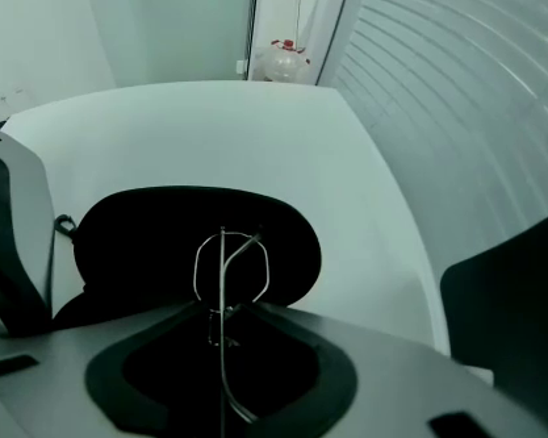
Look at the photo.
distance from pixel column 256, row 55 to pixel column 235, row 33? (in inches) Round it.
Approx. 12 in.
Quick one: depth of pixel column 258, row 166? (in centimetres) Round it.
Approx. 21 cm.
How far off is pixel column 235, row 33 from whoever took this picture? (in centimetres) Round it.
Approx. 82 cm.
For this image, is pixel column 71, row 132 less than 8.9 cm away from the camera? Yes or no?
No.
